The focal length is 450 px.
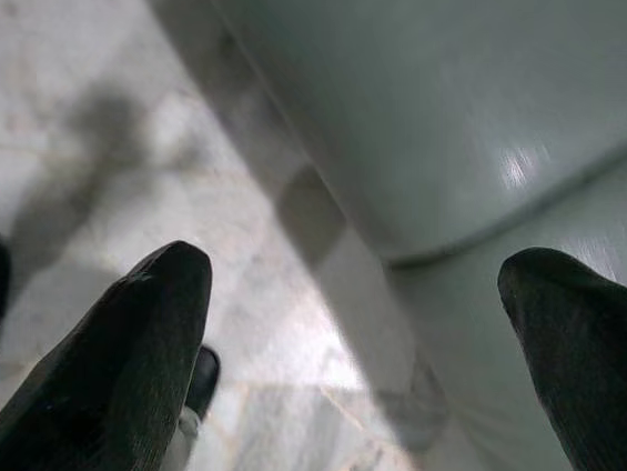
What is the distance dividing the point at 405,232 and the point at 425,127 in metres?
0.084

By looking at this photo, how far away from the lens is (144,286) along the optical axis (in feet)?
0.256

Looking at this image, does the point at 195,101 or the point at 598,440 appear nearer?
the point at 598,440

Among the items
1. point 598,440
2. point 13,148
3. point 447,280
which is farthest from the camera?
point 13,148

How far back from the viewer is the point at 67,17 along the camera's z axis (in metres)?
0.656

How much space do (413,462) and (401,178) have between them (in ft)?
1.788

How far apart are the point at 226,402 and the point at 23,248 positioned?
352 millimetres

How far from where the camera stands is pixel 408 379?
68.3 cm

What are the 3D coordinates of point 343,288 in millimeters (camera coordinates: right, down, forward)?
(46, 79, 681)

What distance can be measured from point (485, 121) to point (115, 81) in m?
0.586

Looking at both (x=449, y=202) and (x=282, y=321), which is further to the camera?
(x=282, y=321)

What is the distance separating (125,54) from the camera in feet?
2.174

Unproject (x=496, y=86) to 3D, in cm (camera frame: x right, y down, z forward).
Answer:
(9.5, -7.7, 23.2)

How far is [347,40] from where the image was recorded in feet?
0.841

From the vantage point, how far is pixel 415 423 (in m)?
0.679

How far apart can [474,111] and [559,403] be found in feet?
0.620

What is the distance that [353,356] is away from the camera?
677mm

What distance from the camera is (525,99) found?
231 millimetres

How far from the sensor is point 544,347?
8.5 centimetres

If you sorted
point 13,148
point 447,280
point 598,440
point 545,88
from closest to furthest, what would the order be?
point 598,440, point 545,88, point 447,280, point 13,148

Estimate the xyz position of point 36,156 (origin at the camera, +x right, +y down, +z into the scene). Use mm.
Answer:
(-386, -111, 640)

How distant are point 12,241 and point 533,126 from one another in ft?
2.170
